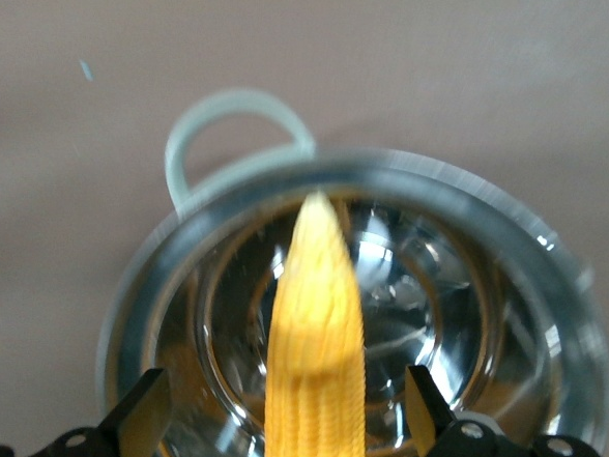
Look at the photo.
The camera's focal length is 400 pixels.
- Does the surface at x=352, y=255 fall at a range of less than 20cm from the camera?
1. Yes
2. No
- 2.
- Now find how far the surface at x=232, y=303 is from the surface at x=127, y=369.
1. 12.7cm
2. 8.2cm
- 2.
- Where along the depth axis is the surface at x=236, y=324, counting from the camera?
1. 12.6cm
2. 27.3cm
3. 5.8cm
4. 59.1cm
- 2.
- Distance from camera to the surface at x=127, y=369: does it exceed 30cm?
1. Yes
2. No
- 2.
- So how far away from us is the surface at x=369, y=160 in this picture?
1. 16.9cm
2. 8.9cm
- 1.
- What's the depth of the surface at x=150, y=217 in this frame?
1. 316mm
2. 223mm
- 1.
